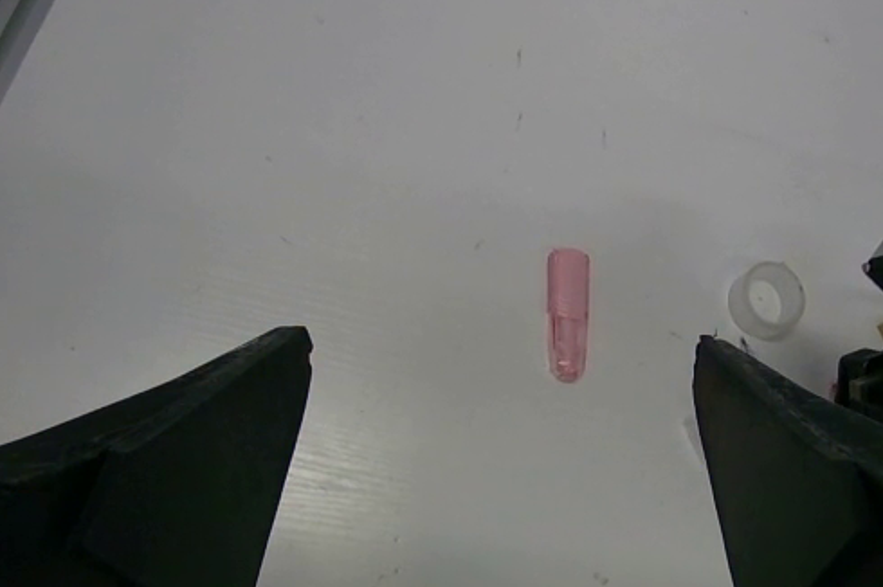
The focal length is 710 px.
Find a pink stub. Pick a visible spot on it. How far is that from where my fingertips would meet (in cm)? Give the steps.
Where the fingertips would meet: pixel (497, 348), depth ≈ 14.9 cm
Pink stub: pixel (568, 263), depth ≈ 45.5 cm
Forward = object depth − fingertip depth = 45.5 − 14.9 = 30.6 cm
Right of the fingertips ≈ 3.3 cm
Down from the fingertips ≈ -2.0 cm
Distance = √(forward² + right² + down²) = √(30.6² + 3.3² + (-2.0)²) = 30.8 cm
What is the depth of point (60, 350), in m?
0.364
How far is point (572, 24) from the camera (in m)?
0.548
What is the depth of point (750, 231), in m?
0.521
